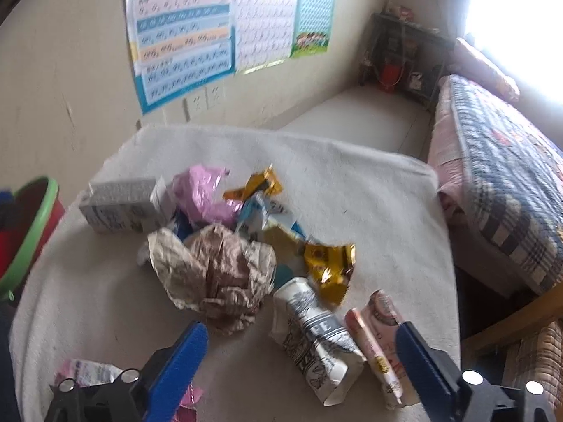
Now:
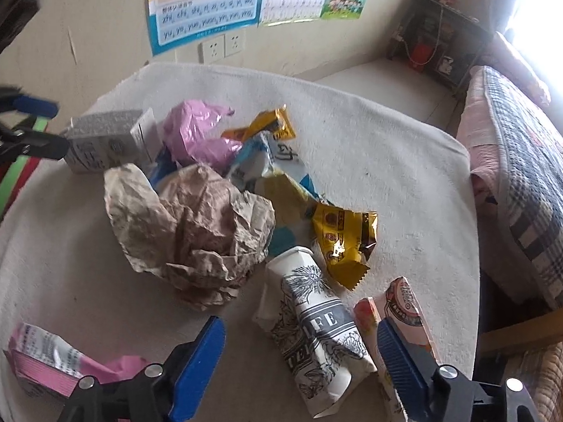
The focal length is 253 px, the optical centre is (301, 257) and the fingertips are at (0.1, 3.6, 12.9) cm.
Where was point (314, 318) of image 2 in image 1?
[312, 326]
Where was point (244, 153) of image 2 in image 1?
[246, 213]
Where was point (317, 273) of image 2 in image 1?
[312, 295]
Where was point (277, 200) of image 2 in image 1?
[275, 245]
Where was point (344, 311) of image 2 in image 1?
[335, 320]
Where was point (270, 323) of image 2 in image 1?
[282, 337]
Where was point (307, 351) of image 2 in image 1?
[312, 353]
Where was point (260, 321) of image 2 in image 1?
[274, 335]
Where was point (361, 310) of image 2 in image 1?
[349, 318]
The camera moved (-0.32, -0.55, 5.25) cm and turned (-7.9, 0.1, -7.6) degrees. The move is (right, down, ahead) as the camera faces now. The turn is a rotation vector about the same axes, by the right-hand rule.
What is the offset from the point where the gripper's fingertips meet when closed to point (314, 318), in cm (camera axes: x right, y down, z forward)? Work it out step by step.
In image 1: (312, 326)
Lens distortion: small
Without the rotation = (312, 326) rotated by (7.9, -0.1, 7.6) degrees = (305, 291)
Disparity in y = 291 − 318 = -27 px
Pixels from centre = 291 − 257 = 34 px
Depth = (focal length × move down − pixels from centre × move ahead) / disparity = (253 × (-0.55) − 34 × 5.25) / (-27) = (-139.15 − 178.5) / (-27) = -317.65 / (-27) = 11.8 cm
Right of the camera = (x − centre x) × depth / focal length = (314 − 301) × 11.8 / 253 = 0.6 cm
Down from the camera = (y − centre y) × depth / focal length = (318 − 257) × 11.8 / 253 = 2.8 cm
From the fingertips = (right, down, depth) − fingertips = (0.6, 2.8, 11.8) − (0.1, 3.6, 12.9) = (0.5, -0.8, -1.1) cm
Is that point where the fingertips would close? maybe
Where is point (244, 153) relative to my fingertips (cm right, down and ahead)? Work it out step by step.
In image 1: (246, 213)
Lens distortion: too large to triangulate
Depth ≈ 15.6 cm
Right of the camera ≈ -3.8 cm
Down from the camera ≈ -6.9 cm
From the fingertips = (right, down, depth) − fingertips = (-3.8, -6.9, 15.6) − (0.1, 3.6, 12.9) = (-3.9, -10.5, 2.7) cm
Is that point where the fingertips would close? no
